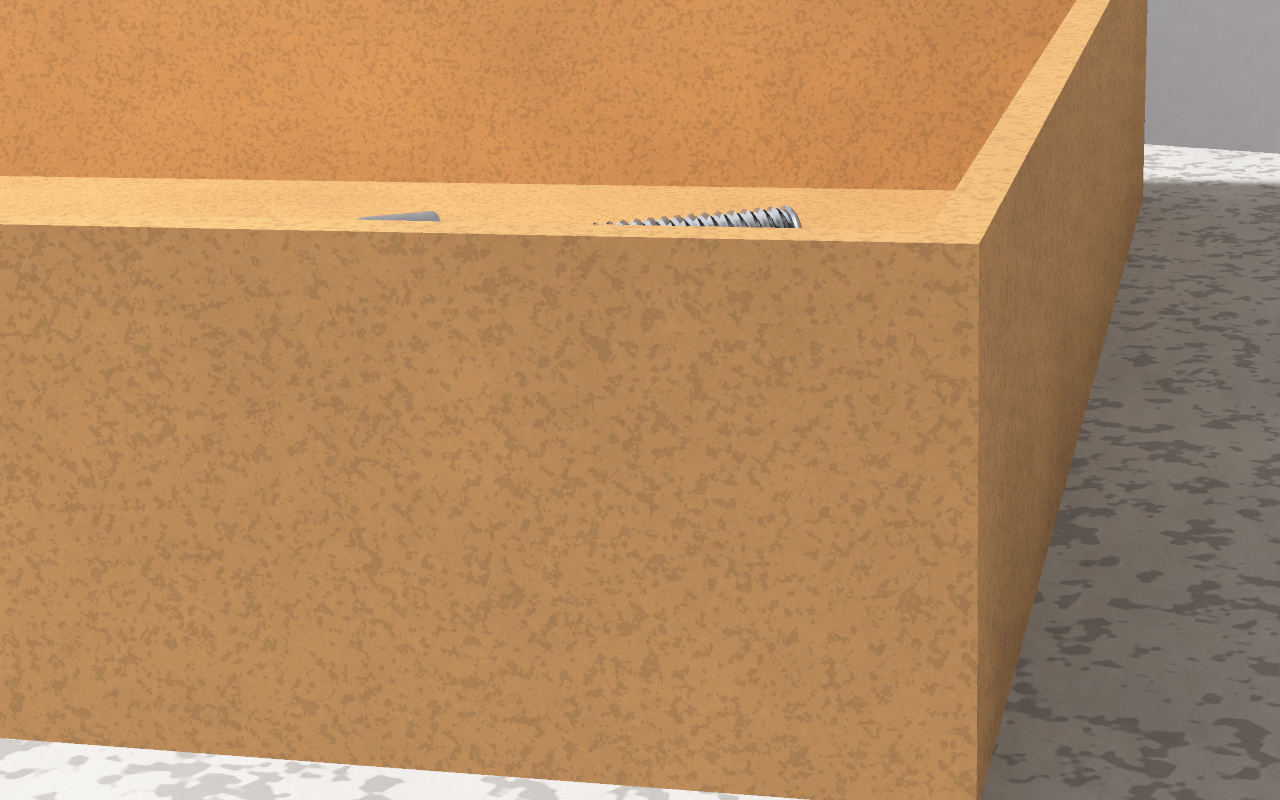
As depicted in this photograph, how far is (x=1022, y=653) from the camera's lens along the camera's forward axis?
14.56 inches

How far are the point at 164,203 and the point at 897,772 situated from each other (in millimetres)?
445

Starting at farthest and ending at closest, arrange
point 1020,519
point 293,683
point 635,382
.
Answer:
point 1020,519, point 293,683, point 635,382

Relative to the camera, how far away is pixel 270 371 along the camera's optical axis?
326mm

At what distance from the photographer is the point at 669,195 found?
70.2cm

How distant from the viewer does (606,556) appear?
321 mm

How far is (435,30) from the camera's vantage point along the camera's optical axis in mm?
720

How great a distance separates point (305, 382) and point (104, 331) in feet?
0.095

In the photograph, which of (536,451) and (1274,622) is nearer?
(536,451)

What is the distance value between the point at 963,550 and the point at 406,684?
7.9cm

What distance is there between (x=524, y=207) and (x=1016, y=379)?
0.357 m

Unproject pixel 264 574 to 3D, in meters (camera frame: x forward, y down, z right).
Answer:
(0.334, 0.024, -0.051)

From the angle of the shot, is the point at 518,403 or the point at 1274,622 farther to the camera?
the point at 1274,622

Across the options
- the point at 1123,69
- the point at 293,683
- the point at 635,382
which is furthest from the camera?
the point at 1123,69

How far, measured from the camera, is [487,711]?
13.06 inches

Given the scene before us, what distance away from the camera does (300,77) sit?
734mm

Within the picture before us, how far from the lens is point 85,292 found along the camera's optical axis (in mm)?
329

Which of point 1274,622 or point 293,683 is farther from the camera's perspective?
point 1274,622

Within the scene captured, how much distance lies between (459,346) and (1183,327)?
0.276m

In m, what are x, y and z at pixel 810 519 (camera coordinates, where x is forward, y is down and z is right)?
(0.313, 0.015, 0.022)

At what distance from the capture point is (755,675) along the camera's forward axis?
320 millimetres

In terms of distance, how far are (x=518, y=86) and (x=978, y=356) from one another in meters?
0.433

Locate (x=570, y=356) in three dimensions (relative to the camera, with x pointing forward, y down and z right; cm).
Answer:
(31.5, -0.6, -0.9)
